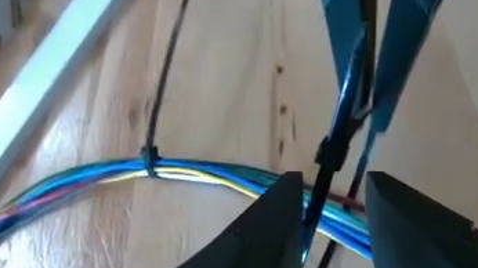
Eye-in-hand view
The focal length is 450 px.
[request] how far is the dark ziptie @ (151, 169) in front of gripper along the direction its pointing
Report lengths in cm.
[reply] Still 12.2 cm.
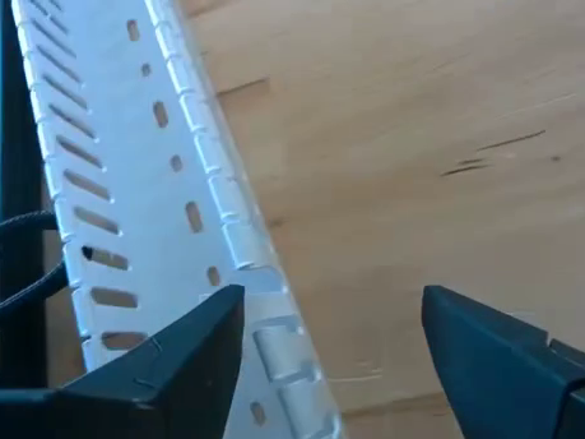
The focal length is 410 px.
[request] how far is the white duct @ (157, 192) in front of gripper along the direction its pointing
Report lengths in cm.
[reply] Still 6.5 cm.
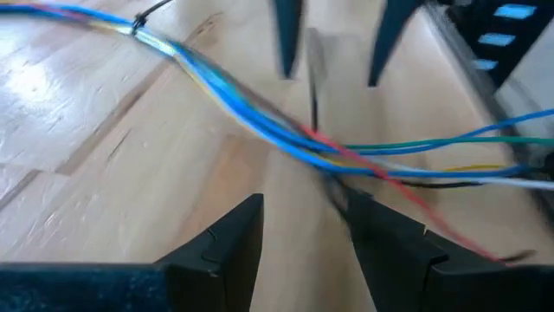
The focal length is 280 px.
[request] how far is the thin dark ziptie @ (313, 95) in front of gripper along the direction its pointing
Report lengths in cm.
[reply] Still 10.2 cm.
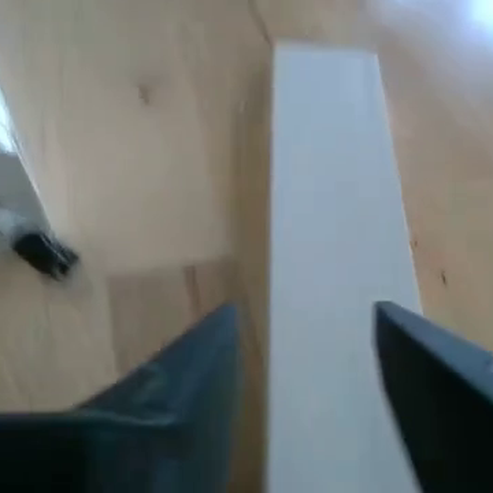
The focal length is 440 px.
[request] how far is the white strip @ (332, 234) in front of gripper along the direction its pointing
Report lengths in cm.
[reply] Still 6.1 cm.
